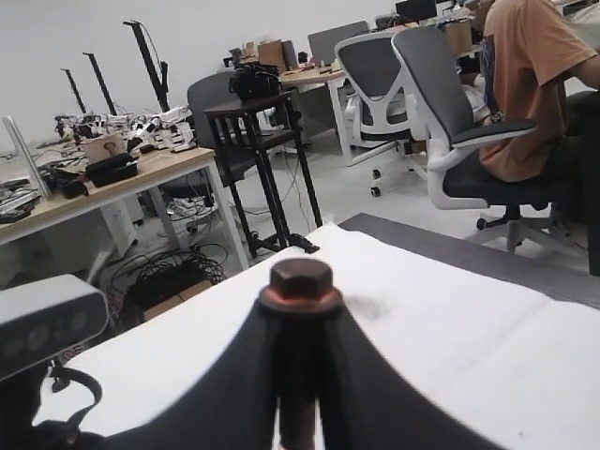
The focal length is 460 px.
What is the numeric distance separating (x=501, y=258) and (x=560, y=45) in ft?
3.12

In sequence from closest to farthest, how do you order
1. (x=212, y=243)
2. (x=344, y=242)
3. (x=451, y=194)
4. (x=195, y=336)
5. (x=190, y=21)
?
1. (x=195, y=336)
2. (x=344, y=242)
3. (x=451, y=194)
4. (x=212, y=243)
5. (x=190, y=21)

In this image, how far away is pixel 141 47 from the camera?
2.06 metres

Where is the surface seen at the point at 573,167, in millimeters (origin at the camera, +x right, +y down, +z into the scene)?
(853, -116, 1456)

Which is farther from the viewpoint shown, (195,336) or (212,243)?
(212,243)

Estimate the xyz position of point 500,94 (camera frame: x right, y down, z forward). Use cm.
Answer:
(64.4, -35.6, 150.1)

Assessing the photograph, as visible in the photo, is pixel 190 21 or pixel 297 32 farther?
pixel 297 32

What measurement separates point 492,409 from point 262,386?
1.295 ft

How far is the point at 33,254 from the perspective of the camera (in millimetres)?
2946

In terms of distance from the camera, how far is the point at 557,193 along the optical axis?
150.6cm

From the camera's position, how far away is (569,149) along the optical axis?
1453mm

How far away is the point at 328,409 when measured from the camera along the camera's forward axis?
0.10 metres

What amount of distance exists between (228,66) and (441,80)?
145.05 inches

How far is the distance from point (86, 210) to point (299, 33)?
14.191ft

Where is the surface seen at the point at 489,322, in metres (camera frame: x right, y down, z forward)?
(0.207, 0.129, 0.507)

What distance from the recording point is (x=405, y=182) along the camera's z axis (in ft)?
10.28

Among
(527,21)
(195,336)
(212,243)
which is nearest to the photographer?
(195,336)

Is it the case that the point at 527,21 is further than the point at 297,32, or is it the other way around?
the point at 297,32

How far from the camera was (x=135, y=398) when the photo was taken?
1.773 ft

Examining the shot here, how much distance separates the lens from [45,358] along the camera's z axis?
0.18 metres

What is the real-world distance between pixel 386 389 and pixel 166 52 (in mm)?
5082

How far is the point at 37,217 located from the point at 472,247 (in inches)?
56.02

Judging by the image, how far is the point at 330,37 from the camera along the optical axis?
4.64 meters
